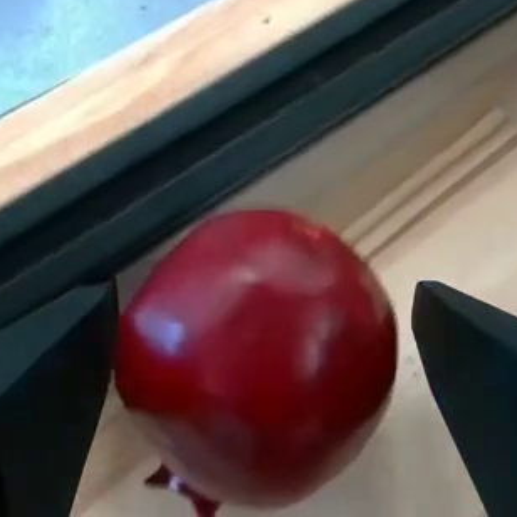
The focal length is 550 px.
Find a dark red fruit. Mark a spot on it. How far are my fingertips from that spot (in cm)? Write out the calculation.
Where the fingertips would meet: at (268, 313), depth ≈ 11.0 cm
Dark red fruit: at (255, 353), depth ≈ 8.6 cm
Forward = object depth − fingertip depth = 8.6 − 11.0 = -2.4 cm
Right of the fingertips ≈ -0.4 cm
Down from the fingertips ≈ 0.2 cm
Straight-line distance = √(forward² + right² + down²) = √((-2.4)² + (-0.4)² + 0.2²) = 2.4 cm
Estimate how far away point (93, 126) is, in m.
0.126
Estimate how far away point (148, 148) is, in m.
0.110
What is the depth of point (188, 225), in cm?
12.2
